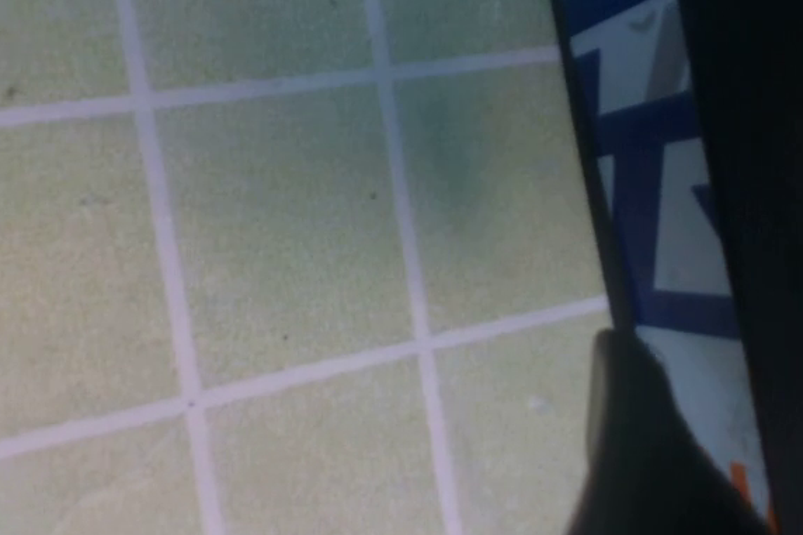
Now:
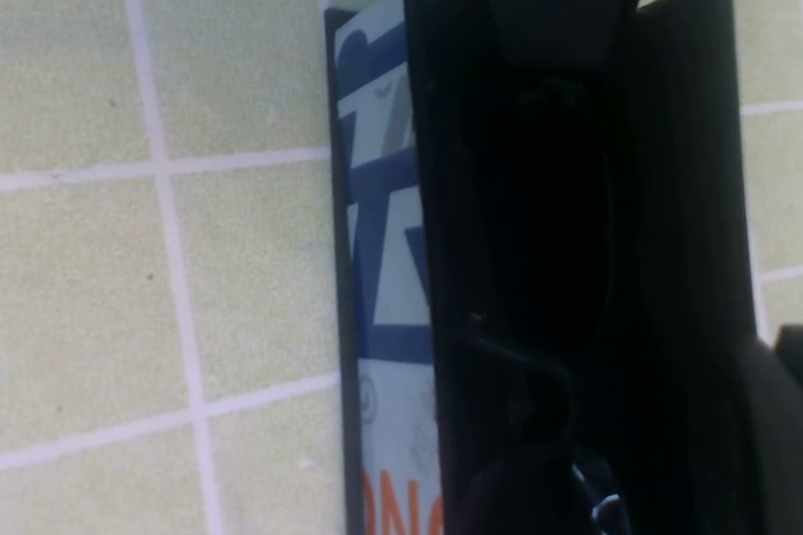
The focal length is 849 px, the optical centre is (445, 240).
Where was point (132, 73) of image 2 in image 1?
out of view
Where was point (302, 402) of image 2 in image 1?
[531, 337]
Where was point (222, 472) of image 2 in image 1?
[449, 410]
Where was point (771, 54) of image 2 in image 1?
out of view
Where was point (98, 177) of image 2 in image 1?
[319, 85]
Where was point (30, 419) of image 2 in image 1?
[256, 347]
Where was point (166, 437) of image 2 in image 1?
[392, 370]
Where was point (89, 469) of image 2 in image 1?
[316, 402]
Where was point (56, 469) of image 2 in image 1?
[284, 401]
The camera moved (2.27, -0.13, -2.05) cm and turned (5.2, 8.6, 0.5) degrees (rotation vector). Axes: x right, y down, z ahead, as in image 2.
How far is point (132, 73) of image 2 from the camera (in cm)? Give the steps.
Match in image 1: out of view, so can't triangulate
Depth by eye: about 17.1 cm
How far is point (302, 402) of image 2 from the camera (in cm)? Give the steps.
Match in image 1: (531, 337)
Lens distortion: small
Corrected for the turn = (531, 337) rotated by (-5.2, -8.6, -0.5) degrees = (405, 415)
Parallax in x = 405 - 302 = 103 px
Pixels from centre = 405 - 445 = -40 px
Depth = (focal length * move right - pixels from centre * move ahead) / parallax = (849 * 2.27 - (-40) * (-2.05)) / 103 = (1927.23 - 82) / 103 = 1845.23 / 103 = 17.9 cm
